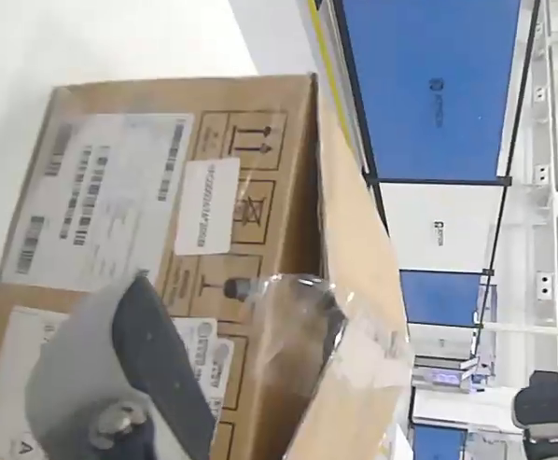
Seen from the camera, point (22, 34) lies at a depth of 0.29 metres.
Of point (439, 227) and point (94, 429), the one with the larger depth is point (439, 227).
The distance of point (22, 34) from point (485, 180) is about 3.30 metres.
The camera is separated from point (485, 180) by 3.14 metres.
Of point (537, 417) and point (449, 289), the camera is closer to point (537, 417).
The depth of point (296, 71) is 2.32 metres.
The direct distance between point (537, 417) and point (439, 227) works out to 3.49 metres.
